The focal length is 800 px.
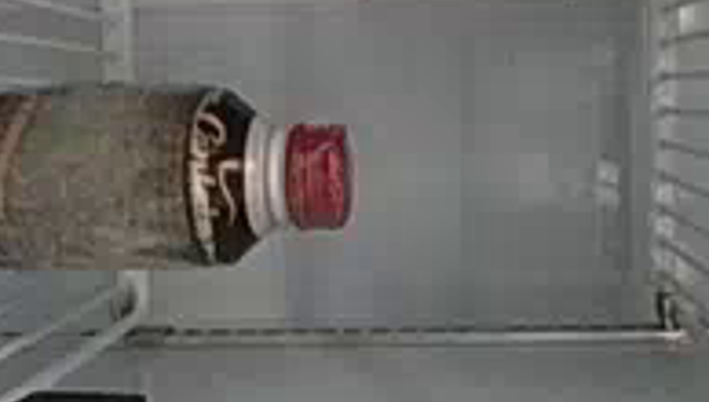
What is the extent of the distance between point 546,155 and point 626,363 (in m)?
0.119

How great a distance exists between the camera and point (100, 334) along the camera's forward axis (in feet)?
1.278

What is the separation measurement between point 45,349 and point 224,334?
0.085 m

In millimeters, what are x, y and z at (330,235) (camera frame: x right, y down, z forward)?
(-12, 19, 443)

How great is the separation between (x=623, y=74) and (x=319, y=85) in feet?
0.535

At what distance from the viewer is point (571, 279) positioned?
0.424 meters

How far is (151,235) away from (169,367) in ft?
0.474

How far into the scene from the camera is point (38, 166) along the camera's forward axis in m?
0.269

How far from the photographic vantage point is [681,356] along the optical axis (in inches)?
14.47

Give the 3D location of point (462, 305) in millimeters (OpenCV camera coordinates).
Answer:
(60, 57, 435)

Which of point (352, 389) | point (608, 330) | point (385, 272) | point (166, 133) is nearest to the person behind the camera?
point (166, 133)

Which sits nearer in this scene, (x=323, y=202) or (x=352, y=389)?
(x=323, y=202)

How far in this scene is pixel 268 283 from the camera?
45.1cm

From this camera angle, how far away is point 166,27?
0.439 meters

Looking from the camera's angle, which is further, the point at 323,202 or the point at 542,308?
the point at 542,308

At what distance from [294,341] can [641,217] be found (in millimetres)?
195

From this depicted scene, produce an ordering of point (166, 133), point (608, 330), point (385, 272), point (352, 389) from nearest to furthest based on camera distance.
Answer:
point (166, 133) < point (352, 389) < point (608, 330) < point (385, 272)

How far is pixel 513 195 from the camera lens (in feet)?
1.395

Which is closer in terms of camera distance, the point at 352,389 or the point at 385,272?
the point at 352,389

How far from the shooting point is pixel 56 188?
0.878 ft

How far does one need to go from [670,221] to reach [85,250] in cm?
28.4

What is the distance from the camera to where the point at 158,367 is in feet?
1.289

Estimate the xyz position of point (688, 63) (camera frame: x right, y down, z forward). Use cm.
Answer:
(17.1, -7.0, 38.9)
